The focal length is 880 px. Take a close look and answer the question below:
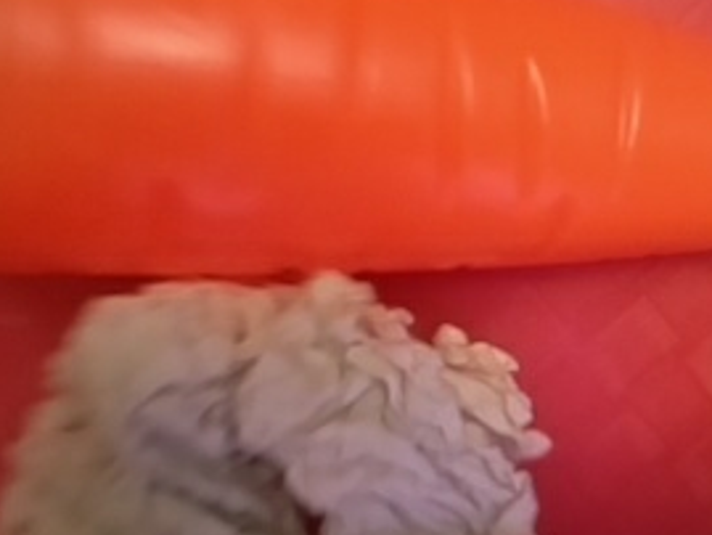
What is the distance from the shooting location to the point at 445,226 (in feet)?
0.223

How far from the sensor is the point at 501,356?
3.10 inches

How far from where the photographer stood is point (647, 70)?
6.7 cm

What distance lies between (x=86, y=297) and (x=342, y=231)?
29mm

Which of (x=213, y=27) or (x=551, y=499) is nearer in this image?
(x=213, y=27)

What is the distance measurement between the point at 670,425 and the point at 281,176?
1.95 inches

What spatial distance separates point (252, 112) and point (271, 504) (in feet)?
0.096

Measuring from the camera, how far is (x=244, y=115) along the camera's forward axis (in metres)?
0.061

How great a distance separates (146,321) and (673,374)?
52 millimetres

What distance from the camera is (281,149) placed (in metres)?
0.063

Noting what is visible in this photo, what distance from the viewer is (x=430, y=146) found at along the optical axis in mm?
64

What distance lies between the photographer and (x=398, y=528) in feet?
0.219

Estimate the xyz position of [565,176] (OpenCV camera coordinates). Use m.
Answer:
(0.016, -0.007, 0.066)

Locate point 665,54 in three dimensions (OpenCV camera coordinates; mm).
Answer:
(24, -17, 68)

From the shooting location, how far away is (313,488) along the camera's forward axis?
6.6 cm

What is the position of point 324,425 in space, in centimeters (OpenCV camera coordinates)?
(-0.3, 1.2, 6.6)

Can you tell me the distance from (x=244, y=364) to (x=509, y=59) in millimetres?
30

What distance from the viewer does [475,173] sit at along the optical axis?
65 mm

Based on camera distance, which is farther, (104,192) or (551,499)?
(551,499)
